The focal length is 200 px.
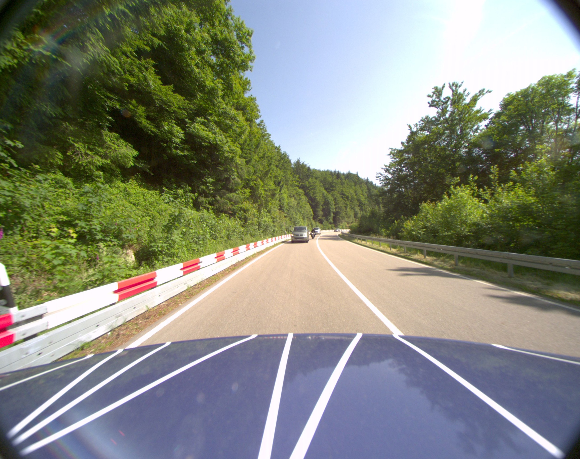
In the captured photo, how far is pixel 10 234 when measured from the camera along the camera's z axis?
449 cm

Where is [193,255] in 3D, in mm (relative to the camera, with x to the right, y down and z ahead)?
(-4129, 999, 8638)

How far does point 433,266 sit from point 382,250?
6.27 metres

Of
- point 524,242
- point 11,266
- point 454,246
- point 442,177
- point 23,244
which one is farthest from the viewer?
point 442,177

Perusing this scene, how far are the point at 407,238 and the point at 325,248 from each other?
8.08 meters

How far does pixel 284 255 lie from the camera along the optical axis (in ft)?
42.0

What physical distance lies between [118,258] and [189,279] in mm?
2094

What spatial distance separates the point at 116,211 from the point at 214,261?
161 inches

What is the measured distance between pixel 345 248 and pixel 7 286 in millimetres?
16061

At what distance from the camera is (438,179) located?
2790cm

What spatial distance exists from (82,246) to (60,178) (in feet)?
11.0

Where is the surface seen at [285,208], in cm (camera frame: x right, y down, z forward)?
(-156, -611, 5350)

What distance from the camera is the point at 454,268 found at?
8118mm

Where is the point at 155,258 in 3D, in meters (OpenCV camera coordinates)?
(-4.49, 0.90, 6.72)

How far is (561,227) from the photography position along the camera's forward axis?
6.50 metres

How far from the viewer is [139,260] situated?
684 cm

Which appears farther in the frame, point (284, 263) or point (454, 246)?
point (454, 246)

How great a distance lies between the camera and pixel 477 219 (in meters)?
10.6

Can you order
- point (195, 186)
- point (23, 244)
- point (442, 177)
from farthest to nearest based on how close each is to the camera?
1. point (442, 177)
2. point (195, 186)
3. point (23, 244)

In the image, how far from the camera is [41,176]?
6.28 metres

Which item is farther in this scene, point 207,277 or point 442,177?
point 442,177

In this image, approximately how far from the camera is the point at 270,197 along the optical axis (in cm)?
3114

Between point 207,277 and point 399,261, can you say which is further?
point 399,261
